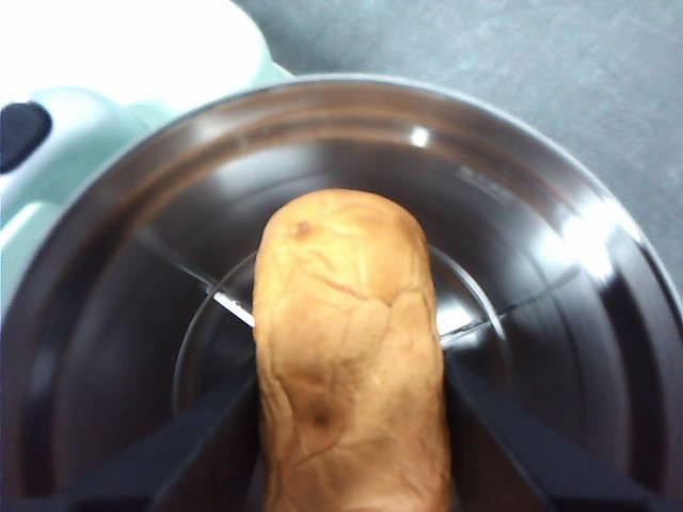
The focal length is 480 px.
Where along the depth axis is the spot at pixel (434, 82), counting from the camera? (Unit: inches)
Roughly 10.6 inches from the viewpoint.

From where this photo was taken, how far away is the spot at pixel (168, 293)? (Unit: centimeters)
13.9 centimeters or so.

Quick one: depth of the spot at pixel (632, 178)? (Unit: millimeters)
That's 257 millimeters.

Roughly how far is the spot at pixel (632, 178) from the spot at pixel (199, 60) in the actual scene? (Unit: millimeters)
Just about 222 millimeters.

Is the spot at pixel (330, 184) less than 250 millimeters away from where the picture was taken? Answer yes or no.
yes

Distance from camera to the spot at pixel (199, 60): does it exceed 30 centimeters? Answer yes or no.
no

